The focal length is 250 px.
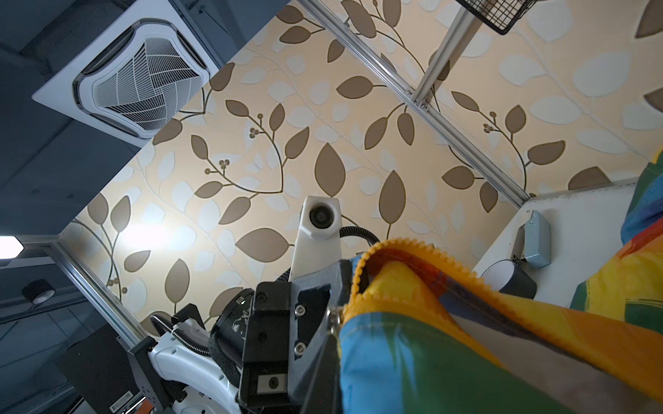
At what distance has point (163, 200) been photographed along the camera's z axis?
2.546ft

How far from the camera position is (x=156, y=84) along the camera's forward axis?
1.93m

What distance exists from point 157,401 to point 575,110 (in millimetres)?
820

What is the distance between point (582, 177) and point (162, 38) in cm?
233.8

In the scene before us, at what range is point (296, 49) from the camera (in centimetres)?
81.2

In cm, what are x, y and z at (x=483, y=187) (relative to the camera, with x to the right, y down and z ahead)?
(47.1, -5.8, 75.3)

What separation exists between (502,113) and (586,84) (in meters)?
0.17

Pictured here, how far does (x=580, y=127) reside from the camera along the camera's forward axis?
456mm

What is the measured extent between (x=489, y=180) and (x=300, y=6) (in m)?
0.80

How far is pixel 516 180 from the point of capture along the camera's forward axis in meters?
0.70

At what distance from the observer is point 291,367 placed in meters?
0.17

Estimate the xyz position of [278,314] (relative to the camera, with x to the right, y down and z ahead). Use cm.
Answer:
(-3.9, 7.6, 19.2)

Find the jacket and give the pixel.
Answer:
(479, 354)

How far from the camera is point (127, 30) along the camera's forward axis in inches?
62.20

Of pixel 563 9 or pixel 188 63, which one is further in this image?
pixel 188 63

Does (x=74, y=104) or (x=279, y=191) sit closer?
(x=279, y=191)

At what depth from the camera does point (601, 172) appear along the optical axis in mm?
489

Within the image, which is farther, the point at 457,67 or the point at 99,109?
the point at 99,109
